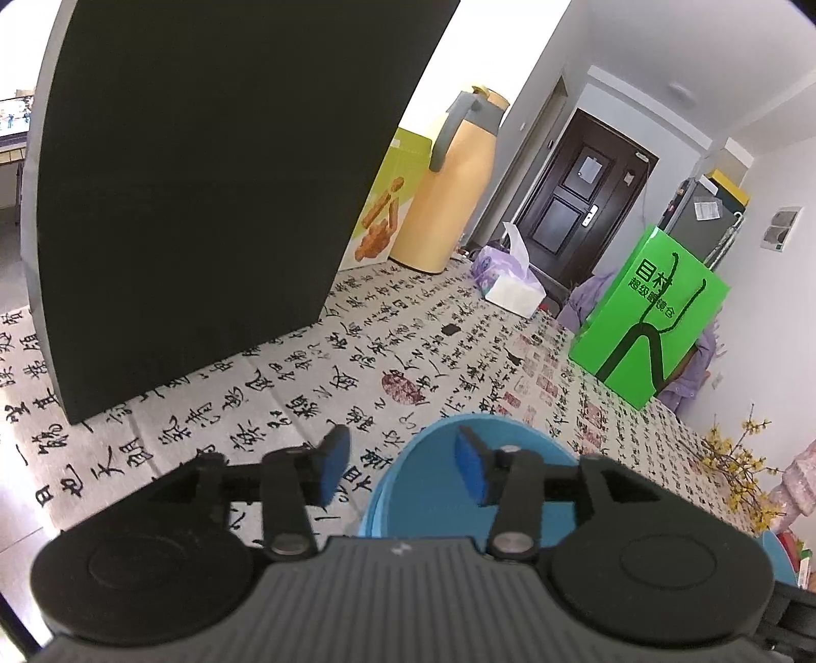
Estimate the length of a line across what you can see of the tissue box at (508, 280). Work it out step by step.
True size ≈ 8.2 cm
Edges: (496, 304), (517, 263)
Size in the image = √((517 - 496)² + (304 - 263)²) = 46 px
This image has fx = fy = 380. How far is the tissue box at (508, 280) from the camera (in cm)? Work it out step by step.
Distance = focal length · true size / size in the image = 380 · 8.2 / 46 = 67.7 cm
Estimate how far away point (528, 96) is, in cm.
249.4
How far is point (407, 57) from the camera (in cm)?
22.9
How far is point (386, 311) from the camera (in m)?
0.470
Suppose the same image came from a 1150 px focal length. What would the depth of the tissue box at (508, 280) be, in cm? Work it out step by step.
Distance = focal length · true size / size in the image = 1150 · 8.2 / 46 = 205.0 cm
